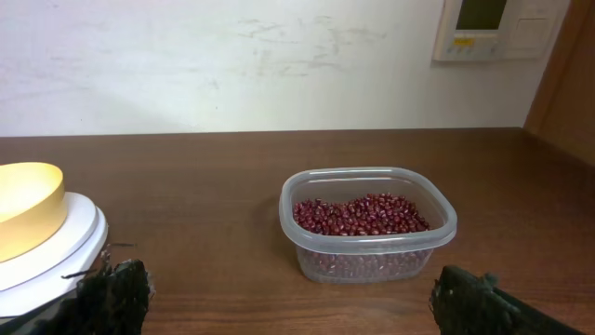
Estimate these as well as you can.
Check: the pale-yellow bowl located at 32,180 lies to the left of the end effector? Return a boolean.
True
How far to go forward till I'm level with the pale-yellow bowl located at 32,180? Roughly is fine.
9 inches
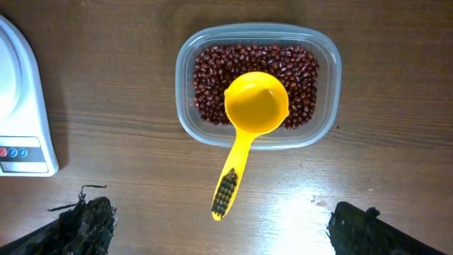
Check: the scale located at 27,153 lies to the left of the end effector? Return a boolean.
True
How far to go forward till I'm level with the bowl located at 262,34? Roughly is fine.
6 inches
